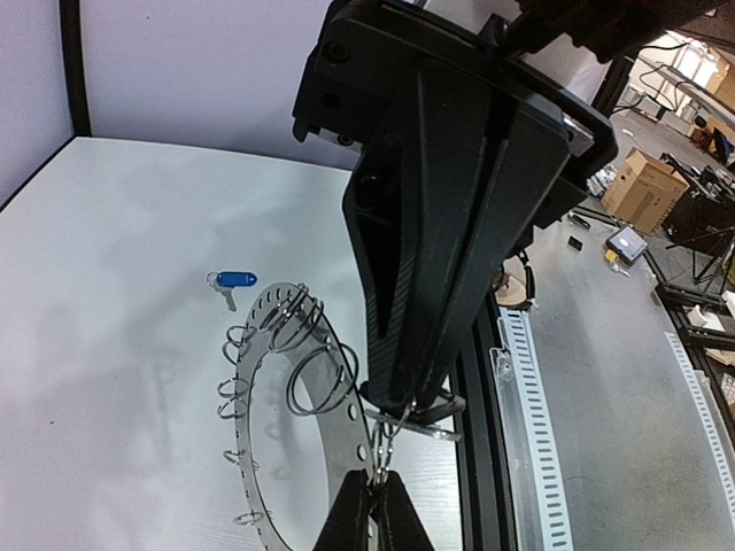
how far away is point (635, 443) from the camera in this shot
Roughly 40.0 centimeters from the viewpoint.
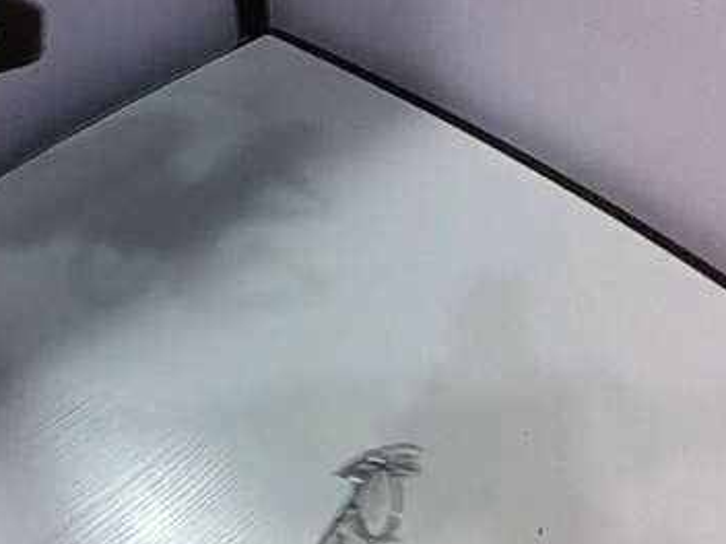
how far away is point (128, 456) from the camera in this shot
Roughly 44.3 centimeters from the viewpoint.
